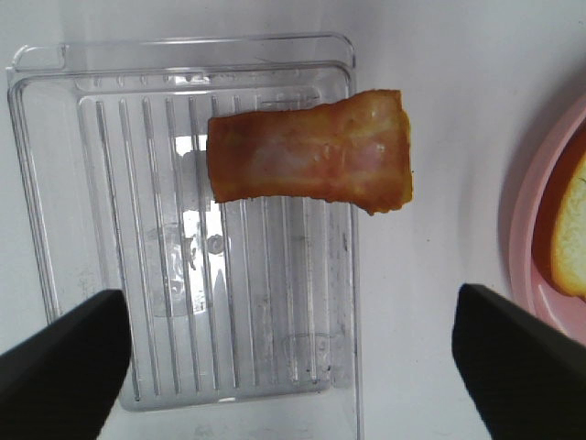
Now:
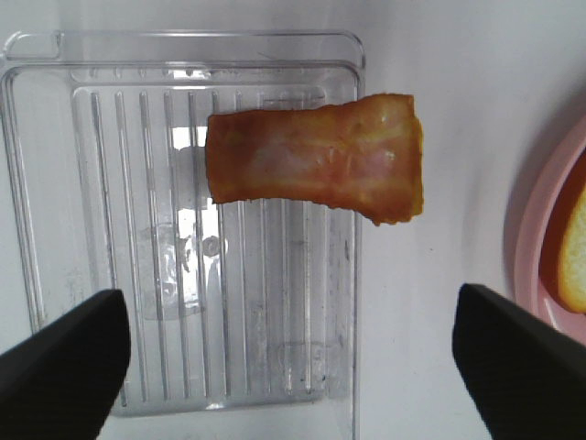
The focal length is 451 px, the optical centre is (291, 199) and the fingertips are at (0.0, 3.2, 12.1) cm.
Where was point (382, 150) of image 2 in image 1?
[373, 144]
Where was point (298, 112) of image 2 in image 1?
[294, 112]
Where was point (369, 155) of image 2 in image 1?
[361, 149]
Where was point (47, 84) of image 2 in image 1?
[54, 94]
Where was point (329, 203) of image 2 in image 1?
[326, 197]
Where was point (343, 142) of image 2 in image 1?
[337, 138]
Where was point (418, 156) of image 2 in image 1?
[407, 147]
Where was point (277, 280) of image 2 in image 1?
[280, 274]
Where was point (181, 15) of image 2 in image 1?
[179, 23]
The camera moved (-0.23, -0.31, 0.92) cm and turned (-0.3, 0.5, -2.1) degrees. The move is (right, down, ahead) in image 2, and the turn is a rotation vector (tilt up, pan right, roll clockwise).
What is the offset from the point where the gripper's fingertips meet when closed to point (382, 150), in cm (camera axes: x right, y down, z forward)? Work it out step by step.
Match in image 1: (373, 144)
Lens distortion: small
Without the rotation = (373, 144) rotated by (0.3, -0.5, 2.1) degrees = (371, 145)
Parallax in x = 371 - 382 = -11 px
Pixels from centre = 371 - 291 = 80 px
Depth = (focal length * move right - pixels from centre * move ahead) / parallax = (451 * (-0.23) - 80 * 0.92) / (-11) = (-103.73 - 73.6) / (-11) = -177.33 / (-11) = 16.1 cm
Right of the camera = (x - centre x) * depth / focal length = (382 - 291) * 16.1 / 451 = 3.2 cm
Down from the camera = (y - centre y) * depth / focal length = (150 - 199) * 16.1 / 451 = -1.7 cm
Offset = (right, down, depth) - fingertips = (3.2, -1.7, 16.1) - (0.0, 3.2, 12.1) = (3.2, -4.9, 4.0) cm
Is that point where the fingertips would close? no
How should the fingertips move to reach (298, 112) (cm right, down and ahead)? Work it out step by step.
Match in image 1: (294, 112)
Lens distortion: small
Without the rotation = (294, 112) rotated by (0.3, -0.5, 2.1) degrees = (293, 110)
Parallax in x = 293 - 298 = -5 px, too small to triangulate
Estimated depth ~ 21.4 cm
Right of the camera = (x - centre x) * depth / focal length = (298 - 291) * 21.4 / 451 = 0.3 cm
Down from the camera = (y - centre y) * depth / focal length = (112 - 199) * 21.4 / 451 = -4.1 cm
Offset = (right, down, depth) - fingertips = (0.3, -4.1, 21.4) - (0.0, 3.2, 12.1) = (0.3, -7.3, 9.3) cm
Is that point where the fingertips would close? no
